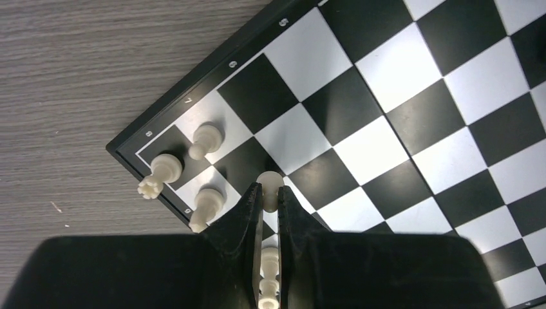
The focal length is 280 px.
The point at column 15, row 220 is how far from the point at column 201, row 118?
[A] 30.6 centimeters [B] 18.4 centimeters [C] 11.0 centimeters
B
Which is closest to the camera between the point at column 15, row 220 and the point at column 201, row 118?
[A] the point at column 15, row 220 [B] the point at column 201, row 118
B
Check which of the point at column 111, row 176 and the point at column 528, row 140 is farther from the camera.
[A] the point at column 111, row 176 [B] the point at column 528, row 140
A
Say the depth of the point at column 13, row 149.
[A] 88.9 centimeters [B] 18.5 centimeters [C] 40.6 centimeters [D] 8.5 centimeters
B
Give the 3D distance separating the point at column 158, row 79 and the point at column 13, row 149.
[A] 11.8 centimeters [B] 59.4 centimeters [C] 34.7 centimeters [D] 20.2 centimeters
A
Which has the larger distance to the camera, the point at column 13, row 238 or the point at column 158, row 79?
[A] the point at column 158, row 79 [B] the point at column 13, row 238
B
